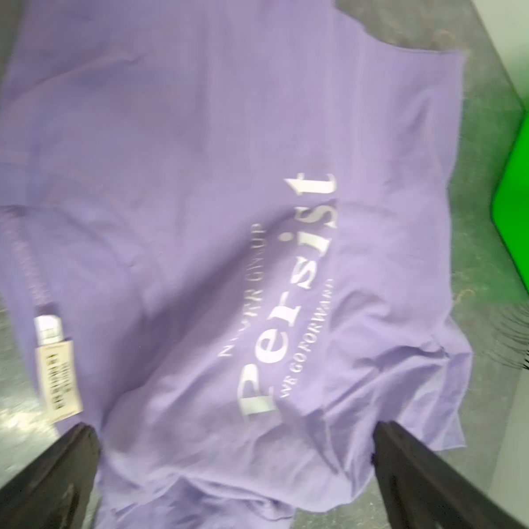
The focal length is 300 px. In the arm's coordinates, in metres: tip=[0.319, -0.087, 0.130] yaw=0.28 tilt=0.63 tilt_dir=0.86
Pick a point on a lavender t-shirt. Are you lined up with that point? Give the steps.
Lavender t-shirt: at (206, 204)
Where the gripper would land, going straight down: (140, 327)
Offset right in the image ~ 0.050 m
Offset up in the image ~ 0.075 m
Image right, in the arm's axes = (cos(yaw), sin(yaw)) = (cos(0.28), sin(0.28)) = (0.961, 0.276)
Image up, in the arm's axes = (-sin(yaw), cos(yaw)) = (-0.276, 0.961)
Move = offset right * image right + offset up * image up = 0.050 * (0.961, 0.276) + 0.075 * (-0.276, 0.961) = (0.027, 0.086) m
Target = tip + move = (0.319, -0.087) + (0.027, 0.086) = (0.346, -0.001) m
Distance to move = sqrt(0.027**2 + 0.086**2) = 0.090 m
Lined up (within 0.02 m)? 0.090 >= 0.02, so no
